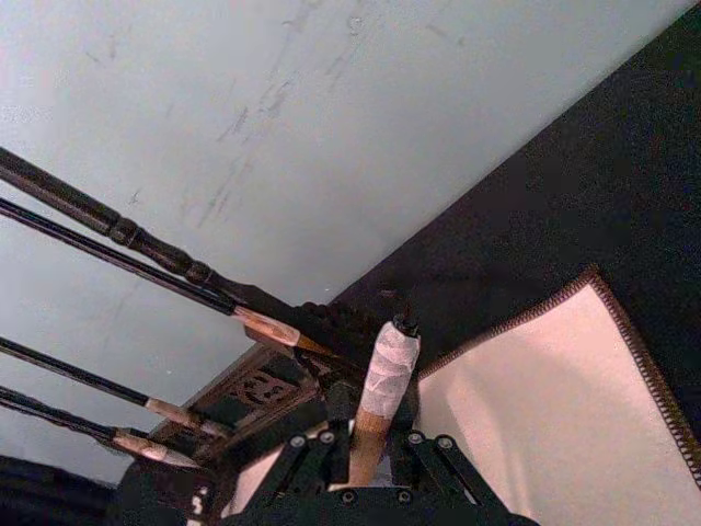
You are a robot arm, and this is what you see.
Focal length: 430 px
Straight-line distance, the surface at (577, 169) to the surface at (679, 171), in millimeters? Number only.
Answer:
60
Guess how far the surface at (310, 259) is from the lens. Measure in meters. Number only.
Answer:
0.432
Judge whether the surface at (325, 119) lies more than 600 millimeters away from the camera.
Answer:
No.
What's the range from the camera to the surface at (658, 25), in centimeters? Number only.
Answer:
27.3
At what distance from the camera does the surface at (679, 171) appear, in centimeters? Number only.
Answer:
21.3
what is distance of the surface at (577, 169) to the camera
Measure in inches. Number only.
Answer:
10.5
